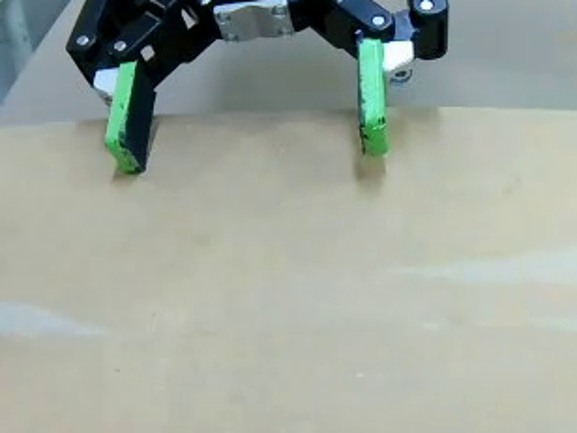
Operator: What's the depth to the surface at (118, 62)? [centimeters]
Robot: 25.9 cm
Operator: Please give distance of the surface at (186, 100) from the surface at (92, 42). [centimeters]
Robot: 23.8 cm
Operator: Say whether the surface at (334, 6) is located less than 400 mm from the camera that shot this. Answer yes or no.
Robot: yes
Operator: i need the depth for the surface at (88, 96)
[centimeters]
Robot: 51.8 cm
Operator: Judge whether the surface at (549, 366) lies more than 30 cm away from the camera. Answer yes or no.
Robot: no
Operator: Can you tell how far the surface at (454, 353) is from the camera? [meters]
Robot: 0.181 m
